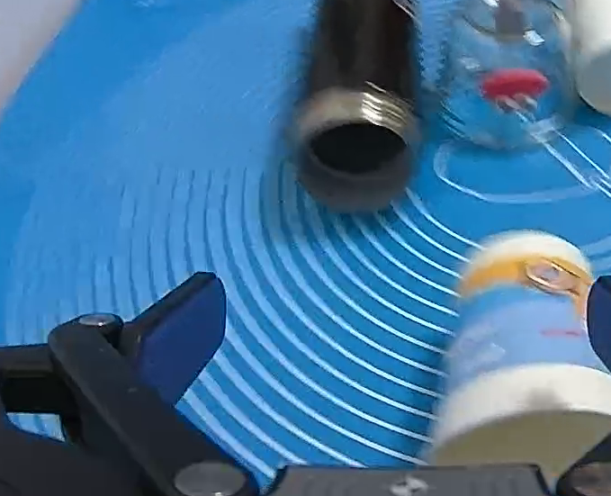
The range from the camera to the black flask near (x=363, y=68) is 29.6 centimeters.
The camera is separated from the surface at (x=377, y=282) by 28.7 centimeters.
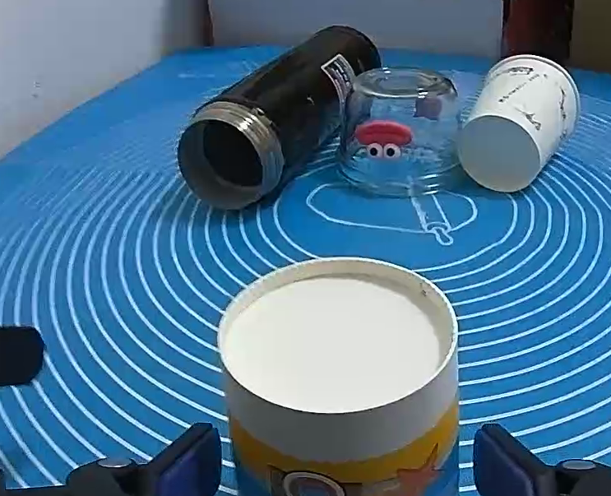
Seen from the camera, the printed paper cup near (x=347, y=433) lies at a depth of 11.1 centimeters.
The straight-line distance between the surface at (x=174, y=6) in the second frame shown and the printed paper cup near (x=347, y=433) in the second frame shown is 68.5 centimeters.
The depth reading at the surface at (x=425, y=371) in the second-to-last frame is 25.4 centimeters.
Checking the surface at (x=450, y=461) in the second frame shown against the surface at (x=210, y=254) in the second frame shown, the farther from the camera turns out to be the surface at (x=210, y=254) in the second frame shown.
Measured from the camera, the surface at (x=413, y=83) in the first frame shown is 30.6 centimeters away.
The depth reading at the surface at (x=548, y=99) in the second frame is 33.9 centimeters.
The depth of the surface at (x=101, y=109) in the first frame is 41.5 centimeters.
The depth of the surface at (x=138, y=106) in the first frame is 41.0 centimeters.
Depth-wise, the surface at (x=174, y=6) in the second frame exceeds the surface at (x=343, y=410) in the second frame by 57.9 centimeters.
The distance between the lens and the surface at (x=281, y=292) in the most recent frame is 14.3 centimeters.
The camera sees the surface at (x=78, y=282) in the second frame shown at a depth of 30.3 centimeters.
